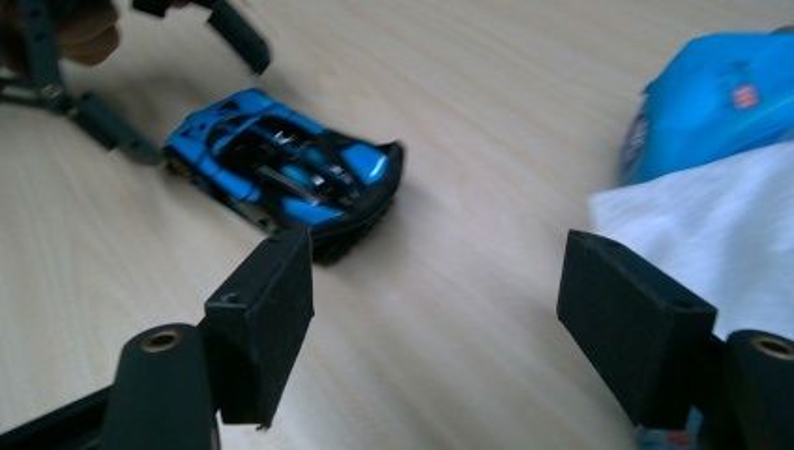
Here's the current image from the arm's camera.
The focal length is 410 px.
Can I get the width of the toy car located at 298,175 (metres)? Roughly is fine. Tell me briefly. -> Around 0.06 metres, I'd say.
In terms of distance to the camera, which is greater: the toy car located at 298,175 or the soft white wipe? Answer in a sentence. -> It's the toy car.
